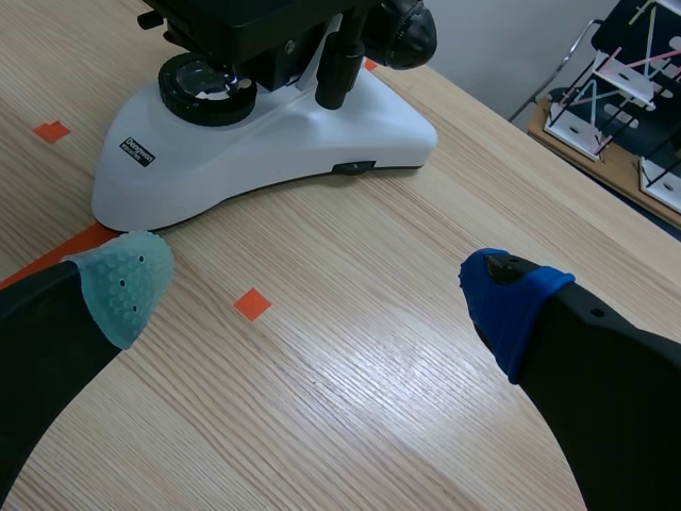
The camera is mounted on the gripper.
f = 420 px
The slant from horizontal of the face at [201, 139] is 32°.
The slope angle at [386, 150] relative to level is 76°.
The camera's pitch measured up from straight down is 34°.
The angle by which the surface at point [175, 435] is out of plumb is 90°.
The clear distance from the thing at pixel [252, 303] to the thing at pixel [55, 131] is 19.4 cm.
